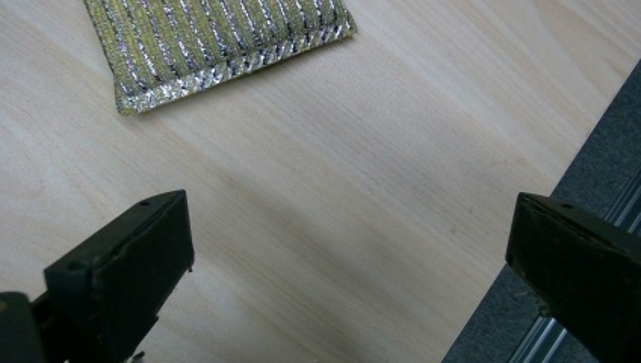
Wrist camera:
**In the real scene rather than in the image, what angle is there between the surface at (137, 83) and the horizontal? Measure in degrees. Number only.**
12

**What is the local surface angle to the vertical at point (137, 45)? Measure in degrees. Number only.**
77

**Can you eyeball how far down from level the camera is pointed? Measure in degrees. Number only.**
83

